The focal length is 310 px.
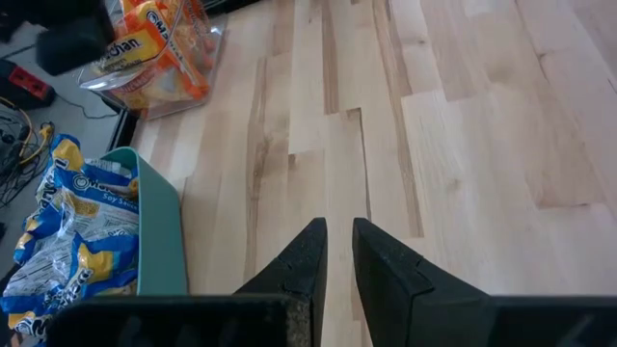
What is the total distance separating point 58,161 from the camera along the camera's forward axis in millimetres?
304

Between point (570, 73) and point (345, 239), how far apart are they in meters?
0.26

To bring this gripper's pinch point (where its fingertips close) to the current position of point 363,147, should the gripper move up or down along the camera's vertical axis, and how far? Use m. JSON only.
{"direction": "up", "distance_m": 0.049}

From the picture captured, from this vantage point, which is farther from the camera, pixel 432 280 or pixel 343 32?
pixel 343 32

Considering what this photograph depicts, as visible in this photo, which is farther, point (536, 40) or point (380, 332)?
point (536, 40)

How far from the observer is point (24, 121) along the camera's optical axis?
2638mm

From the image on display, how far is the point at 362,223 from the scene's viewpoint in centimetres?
10.2

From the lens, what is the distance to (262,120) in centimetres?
40.6

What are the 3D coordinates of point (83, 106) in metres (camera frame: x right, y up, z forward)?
(-1.815, 0.558, 2.459)

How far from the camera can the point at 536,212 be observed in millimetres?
249

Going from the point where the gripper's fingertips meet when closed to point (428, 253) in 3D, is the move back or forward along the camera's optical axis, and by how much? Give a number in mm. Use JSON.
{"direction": "forward", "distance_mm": 155}

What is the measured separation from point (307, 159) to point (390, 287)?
288mm

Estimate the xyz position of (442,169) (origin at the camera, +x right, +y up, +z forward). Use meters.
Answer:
(0.123, 0.007, 0.292)

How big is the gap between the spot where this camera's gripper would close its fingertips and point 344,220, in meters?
0.20

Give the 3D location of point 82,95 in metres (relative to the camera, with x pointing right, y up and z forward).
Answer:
(-1.882, 0.663, 2.539)

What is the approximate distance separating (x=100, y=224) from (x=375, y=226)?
11.90 inches

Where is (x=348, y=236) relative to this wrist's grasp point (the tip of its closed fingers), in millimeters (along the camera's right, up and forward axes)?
(25, -38, 187)

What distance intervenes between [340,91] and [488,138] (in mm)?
172

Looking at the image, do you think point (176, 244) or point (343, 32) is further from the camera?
point (343, 32)

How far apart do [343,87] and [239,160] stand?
157 millimetres

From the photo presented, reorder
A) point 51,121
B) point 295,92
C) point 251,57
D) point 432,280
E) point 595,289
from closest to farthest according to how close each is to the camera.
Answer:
1. point 432,280
2. point 595,289
3. point 295,92
4. point 251,57
5. point 51,121

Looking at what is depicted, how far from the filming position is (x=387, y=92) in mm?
354

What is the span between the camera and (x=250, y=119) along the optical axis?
0.41 metres

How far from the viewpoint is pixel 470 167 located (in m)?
0.28

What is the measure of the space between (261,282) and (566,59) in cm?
36.9

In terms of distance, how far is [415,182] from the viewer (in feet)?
0.97

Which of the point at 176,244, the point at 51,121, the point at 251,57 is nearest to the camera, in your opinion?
the point at 176,244
